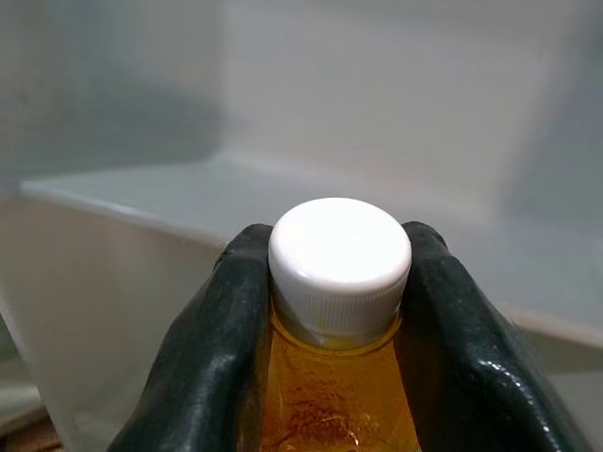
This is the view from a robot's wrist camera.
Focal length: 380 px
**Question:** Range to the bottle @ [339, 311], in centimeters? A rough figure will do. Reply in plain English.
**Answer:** Measured from the camera, the bottle @ [339, 311] is 7 cm away.

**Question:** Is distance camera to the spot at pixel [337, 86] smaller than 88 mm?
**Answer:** no

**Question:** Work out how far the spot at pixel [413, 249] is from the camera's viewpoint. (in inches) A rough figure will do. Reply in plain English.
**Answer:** Seen from the camera, the spot at pixel [413, 249] lies at a depth of 3 in.

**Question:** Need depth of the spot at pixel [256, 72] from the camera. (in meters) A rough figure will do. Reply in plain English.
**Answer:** The distance between the lens and the spot at pixel [256, 72] is 0.18 m.

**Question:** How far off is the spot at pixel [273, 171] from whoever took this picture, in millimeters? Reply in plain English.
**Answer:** Seen from the camera, the spot at pixel [273, 171] lies at a depth of 193 mm.

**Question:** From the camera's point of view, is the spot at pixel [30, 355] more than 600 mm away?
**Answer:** no

